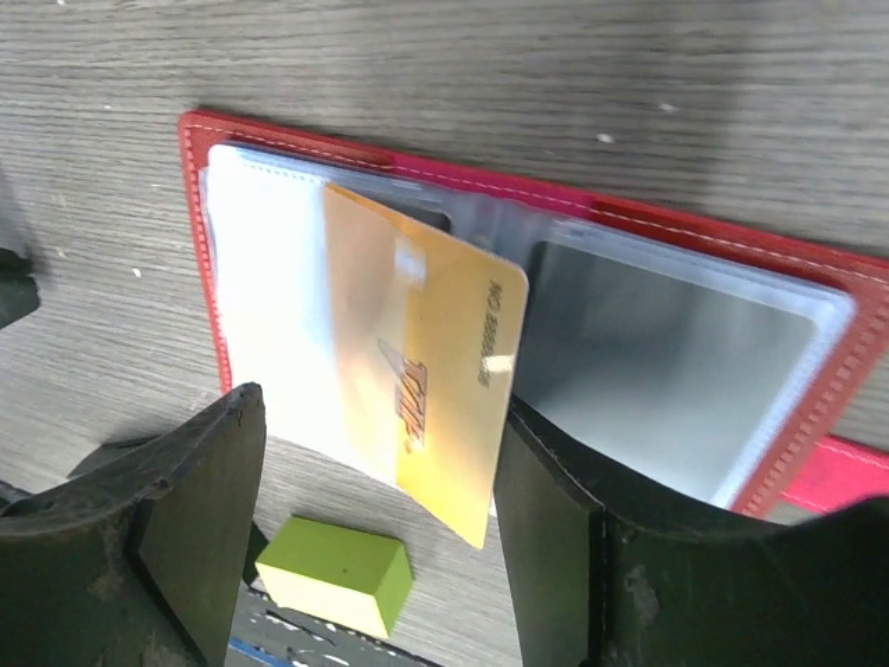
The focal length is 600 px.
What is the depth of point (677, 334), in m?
0.130
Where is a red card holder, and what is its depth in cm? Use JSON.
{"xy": [879, 284], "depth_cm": 10.7}
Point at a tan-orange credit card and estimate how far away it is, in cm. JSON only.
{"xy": [425, 295], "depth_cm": 12.8}
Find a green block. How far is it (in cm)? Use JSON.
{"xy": [336, 573], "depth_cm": 21.0}
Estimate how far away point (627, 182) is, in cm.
11.8
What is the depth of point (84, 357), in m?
0.240
